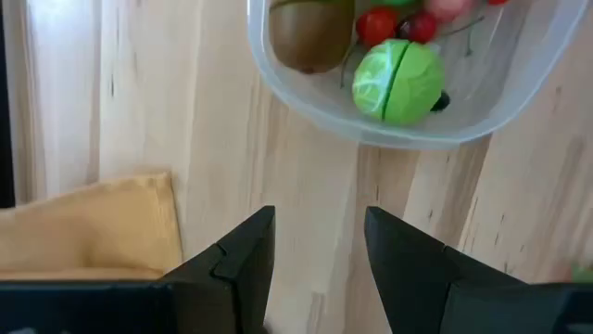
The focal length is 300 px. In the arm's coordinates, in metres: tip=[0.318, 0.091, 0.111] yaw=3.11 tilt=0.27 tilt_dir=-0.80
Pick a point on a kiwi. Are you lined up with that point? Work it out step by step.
Kiwi: at (309, 23)
Where the gripper would land: (345, 168)
Error right in the image ≈ -0.018 m
Error up in the image ≈ 0.090 m
Image right, in the arm's axes = (cos(yaw), sin(yaw)) = (cos(3.11), sin(3.11)) = (-1.000, 0.032)
Image up, in the arm's axes = (-sin(yaw), cos(yaw)) = (-0.032, -1.000)
Move = error right × image right + error up × image up = -0.018 × (-1.000, 0.032) + 0.090 × (-0.032, -1.000) = (0.015, -0.091) m
Goal = tip + move = (0.318, 0.091) + (0.015, -0.091) = (0.333, 0.000) m
Distance to move = √(0.015² + (-0.091)²) = 0.092 m
Lined up (within 0.02 m)? 0.092 ≥ 0.02, so no
